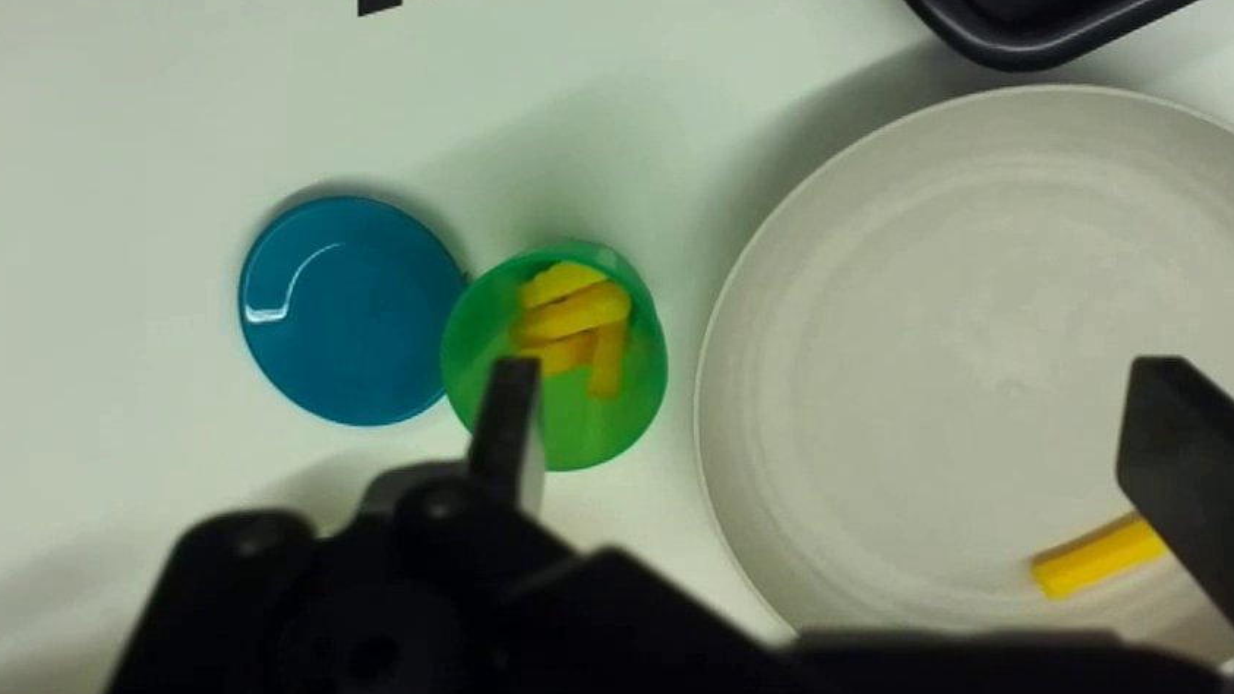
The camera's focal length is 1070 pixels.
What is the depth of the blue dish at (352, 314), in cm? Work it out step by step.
Actual size ≈ 9.8 cm
Opposite edges: (324, 419), (371, 198)
Size in pixels = sqrt((371 - 324)^2 + (419 - 198)^2) = 226 px
Distance = focal length * actual size / size in pixels = 1070 * 9.8 / 226 = 46.4 cm
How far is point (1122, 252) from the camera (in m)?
0.402
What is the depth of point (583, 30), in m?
0.408
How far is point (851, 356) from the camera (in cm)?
42.3
